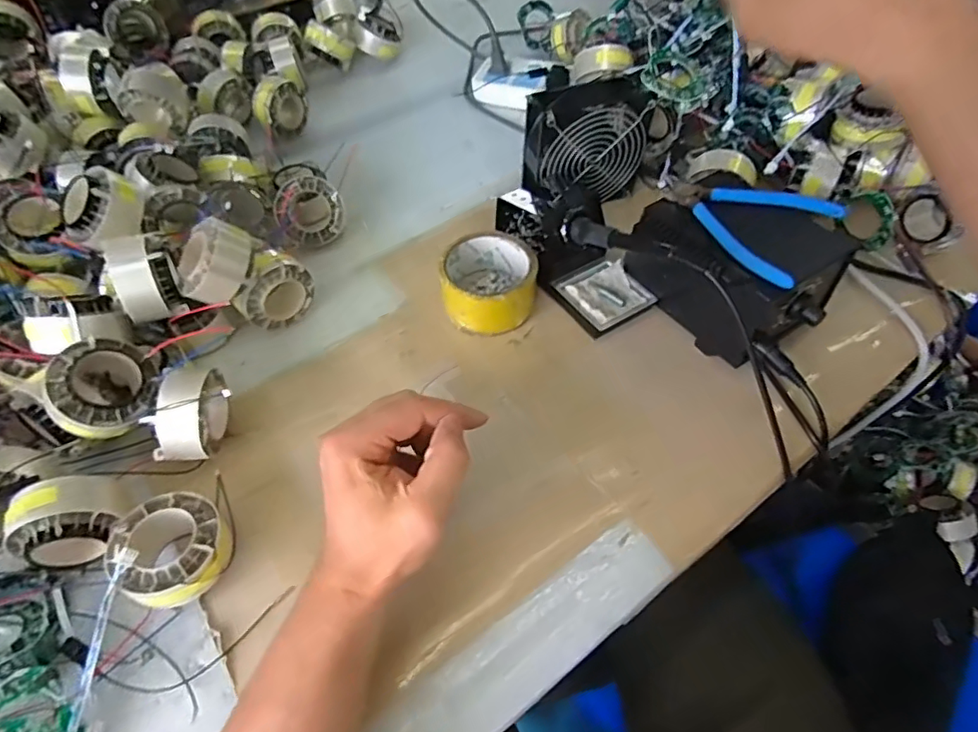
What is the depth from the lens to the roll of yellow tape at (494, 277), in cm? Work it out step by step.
Edges: (489, 231), (489, 335)
Real size across the view ≈ 9.5 cm
Size in the image = 335 − 231 = 104 px
Focal length ≈ 550 px
Distance from the camera = focal length × real size ÷ size in the image = 550 × 9.5 ÷ 104 = 50.2 cm
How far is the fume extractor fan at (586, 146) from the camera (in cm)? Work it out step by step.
Edges: (524, 139), (647, 139)
Real size across the view ≈ 12.6 cm
Size in the image = 647 − 524 = 123 px
Distance from the camera = focal length × real size ÷ size in the image = 550 × 12.6 ÷ 123 = 56.3 cm
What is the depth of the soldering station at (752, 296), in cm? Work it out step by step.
Edges: (627, 255), (855, 253)
Real size across the view ≈ 19.8 cm
Size in the image = √((855 − 627)² + (255 − 253)²) = 228 px
Distance from the camera = focal length × real size ÷ size in the image = 550 × 19.8 ÷ 228 = 47.8 cm
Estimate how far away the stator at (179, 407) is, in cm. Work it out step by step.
Edges: (186, 365), (186, 461)
Real size across the view ≈ 7.2 cm
Size in the image = 461 − 365 = 96 px
Distance from the camera = focal length × real size ÷ size in the image = 550 × 7.2 ÷ 96 = 41.2 cm
